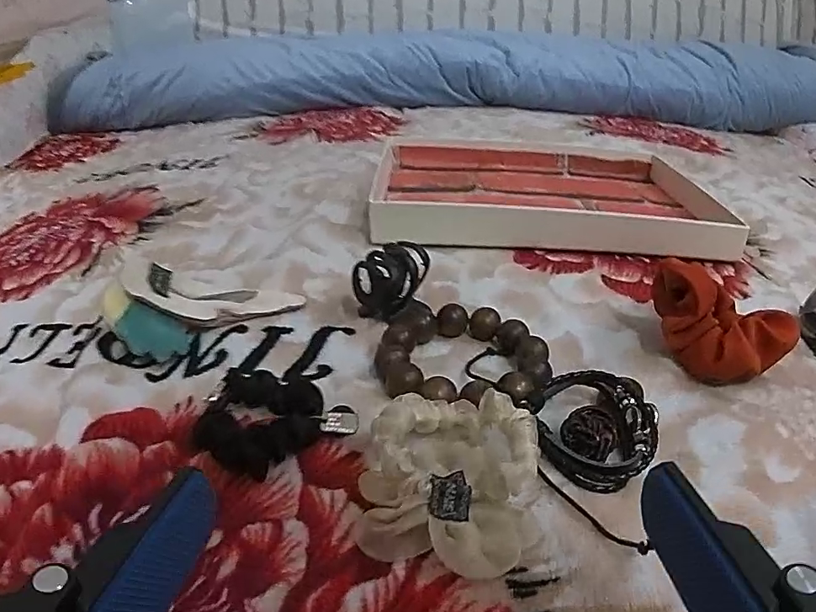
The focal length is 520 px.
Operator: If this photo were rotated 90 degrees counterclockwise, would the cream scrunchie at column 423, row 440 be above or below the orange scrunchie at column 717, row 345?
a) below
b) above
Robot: a
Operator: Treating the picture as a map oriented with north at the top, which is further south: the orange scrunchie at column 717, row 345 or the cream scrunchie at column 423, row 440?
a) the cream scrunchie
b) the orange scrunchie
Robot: a
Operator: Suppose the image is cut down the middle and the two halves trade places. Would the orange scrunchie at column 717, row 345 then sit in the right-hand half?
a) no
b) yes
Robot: a
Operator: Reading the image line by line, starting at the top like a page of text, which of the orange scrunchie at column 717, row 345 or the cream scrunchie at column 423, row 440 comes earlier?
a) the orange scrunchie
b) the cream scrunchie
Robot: a
